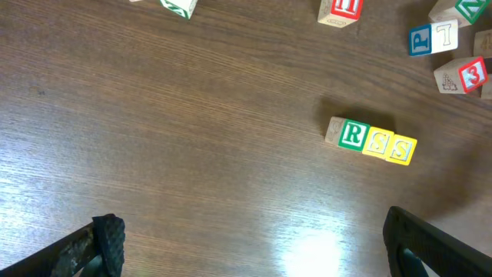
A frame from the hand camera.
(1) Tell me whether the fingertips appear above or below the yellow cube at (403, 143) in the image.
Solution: below
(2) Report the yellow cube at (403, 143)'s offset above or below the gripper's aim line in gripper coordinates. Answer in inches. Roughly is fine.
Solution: down 2 in
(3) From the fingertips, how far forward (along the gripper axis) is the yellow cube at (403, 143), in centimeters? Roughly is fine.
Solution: around 17 cm
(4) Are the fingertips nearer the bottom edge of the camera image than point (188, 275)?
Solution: no
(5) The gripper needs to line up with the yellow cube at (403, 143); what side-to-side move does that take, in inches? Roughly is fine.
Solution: right 7 in
